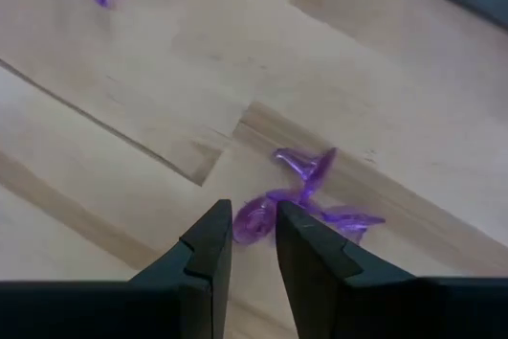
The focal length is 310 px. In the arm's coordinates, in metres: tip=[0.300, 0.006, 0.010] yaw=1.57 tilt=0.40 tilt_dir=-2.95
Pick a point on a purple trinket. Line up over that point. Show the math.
Purple trinket: pixel (256, 220)
Where the gripper would land: (259, 210)
Error right in the image ≈ -0.002 m
Error up in the image ≈ -0.004 m
Image right, in the arm's axes = (cos(yaw), sin(yaw)) = (cos(1.57), sin(1.57)) = (0.001, 1.000)
Image up, in the arm's axes = (-sin(yaw), cos(yaw)) = (-1.000, 0.001)
Move = error right × image right + error up × image up = -0.002 × (0.001, 1.000) + (-0.004) × (-1.000, 0.001) = (0.004, -0.002) m
New position = tip + move = (0.300, 0.006) + (0.004, -0.002) = (0.304, 0.004) m
Length of the move = √(0.004² + (-0.002)²) = 0.004 m
Lined up to begin with (within 0.02 m)? 0.004 < 0.02, so yes
